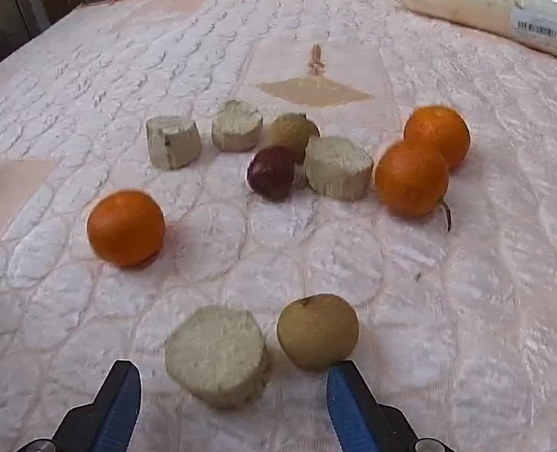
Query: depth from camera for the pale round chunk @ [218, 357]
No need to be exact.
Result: 0.11 m.
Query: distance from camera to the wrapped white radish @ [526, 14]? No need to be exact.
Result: 0.30 m.
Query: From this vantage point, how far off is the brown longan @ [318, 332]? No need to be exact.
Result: 0.12 m.
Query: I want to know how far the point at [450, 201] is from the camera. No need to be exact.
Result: 0.18 m.
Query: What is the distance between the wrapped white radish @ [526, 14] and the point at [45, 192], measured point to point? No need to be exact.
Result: 0.43 m.
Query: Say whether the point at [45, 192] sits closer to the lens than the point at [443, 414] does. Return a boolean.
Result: False
